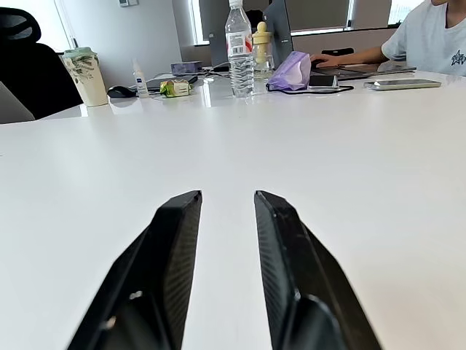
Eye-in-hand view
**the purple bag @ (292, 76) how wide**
Somewhere near 100 mm.

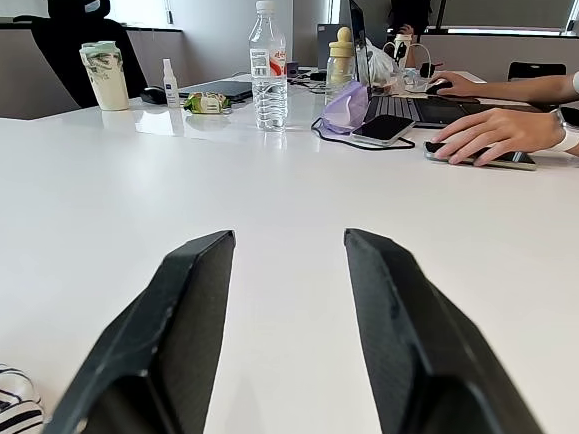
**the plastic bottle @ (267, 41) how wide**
Somewhere near 67 mm.

